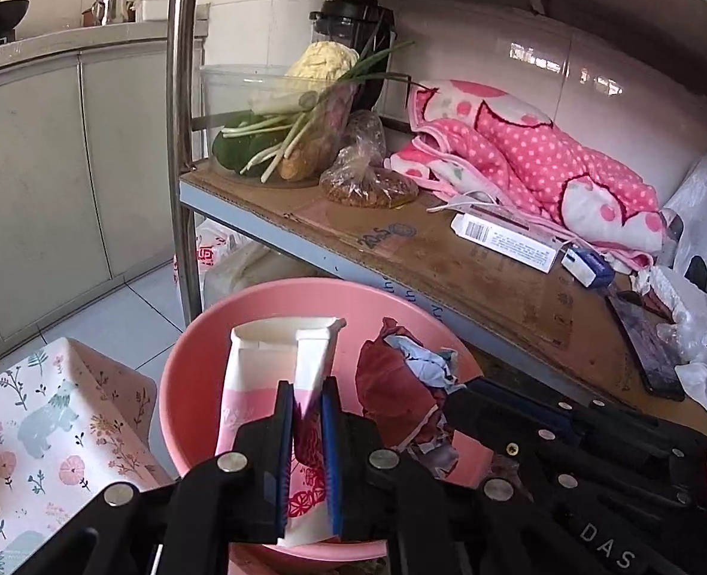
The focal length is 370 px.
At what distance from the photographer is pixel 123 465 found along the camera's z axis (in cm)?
17.4

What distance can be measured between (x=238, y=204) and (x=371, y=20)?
1.154 feet

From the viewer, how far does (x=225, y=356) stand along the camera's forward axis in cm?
26.8

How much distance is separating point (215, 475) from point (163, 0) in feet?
3.354

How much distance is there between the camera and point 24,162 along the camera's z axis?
543 millimetres

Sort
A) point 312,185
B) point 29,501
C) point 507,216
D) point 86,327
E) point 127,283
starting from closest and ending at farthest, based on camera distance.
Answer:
point 29,501 < point 507,216 < point 312,185 < point 86,327 < point 127,283

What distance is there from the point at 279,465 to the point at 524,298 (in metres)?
0.324

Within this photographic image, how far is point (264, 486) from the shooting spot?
0.071m

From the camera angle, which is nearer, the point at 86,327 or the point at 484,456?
the point at 484,456

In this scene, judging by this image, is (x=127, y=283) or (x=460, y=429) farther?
(x=127, y=283)

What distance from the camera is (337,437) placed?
87mm

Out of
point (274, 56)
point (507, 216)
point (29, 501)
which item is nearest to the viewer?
point (29, 501)

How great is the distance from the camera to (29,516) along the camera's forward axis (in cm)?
12.6

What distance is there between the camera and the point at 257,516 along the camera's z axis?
0.064 meters

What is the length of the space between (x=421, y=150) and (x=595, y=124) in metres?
0.320

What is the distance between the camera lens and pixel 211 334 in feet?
0.826

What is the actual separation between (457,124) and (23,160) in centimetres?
88.3

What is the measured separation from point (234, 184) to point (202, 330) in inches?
10.52

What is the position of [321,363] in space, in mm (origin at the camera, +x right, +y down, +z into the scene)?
(-9, 22, 107)

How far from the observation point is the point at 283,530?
0.064 meters

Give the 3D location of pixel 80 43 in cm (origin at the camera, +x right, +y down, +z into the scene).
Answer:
(-58.4, -56.4, 51.6)

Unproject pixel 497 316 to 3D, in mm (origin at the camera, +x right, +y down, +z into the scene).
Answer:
(131, 25, 317)
